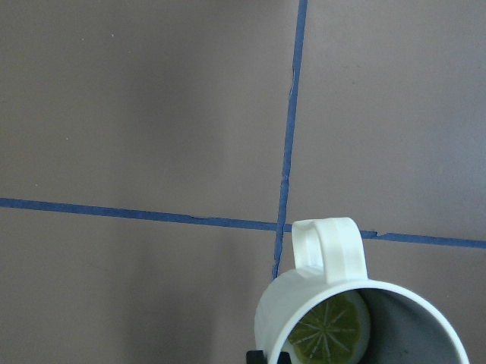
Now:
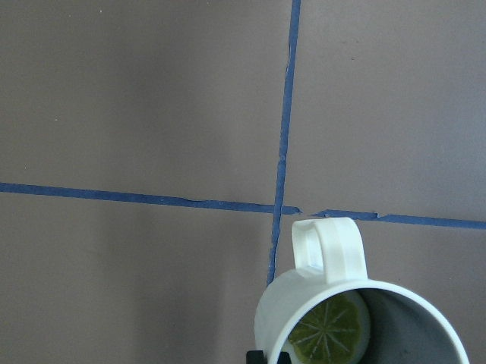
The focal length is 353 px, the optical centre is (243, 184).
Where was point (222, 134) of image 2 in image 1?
[227, 154]
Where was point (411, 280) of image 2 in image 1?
hidden
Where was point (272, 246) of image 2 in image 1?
[274, 262]
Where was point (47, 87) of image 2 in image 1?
[59, 107]
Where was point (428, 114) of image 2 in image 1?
[426, 136]
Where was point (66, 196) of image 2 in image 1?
[75, 212]
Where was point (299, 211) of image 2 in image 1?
hidden
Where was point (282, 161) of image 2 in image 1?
[285, 181]
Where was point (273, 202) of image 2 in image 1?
[276, 220]
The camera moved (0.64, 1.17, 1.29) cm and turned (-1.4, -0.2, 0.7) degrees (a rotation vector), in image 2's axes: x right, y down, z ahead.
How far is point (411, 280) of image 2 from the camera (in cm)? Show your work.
Match in image 1: hidden, so can't triangulate
Estimated depth: about 44.0 cm
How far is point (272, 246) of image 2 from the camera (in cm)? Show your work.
Match in image 1: (274, 262)
Lens distortion: small
With the camera's turn undone = (274, 262) rotated by (1.4, 0.2, -0.7) degrees = (276, 253)
Shift in y = 253 - 246 = 7 px, too small to triangulate
Estimated depth: about 41.7 cm
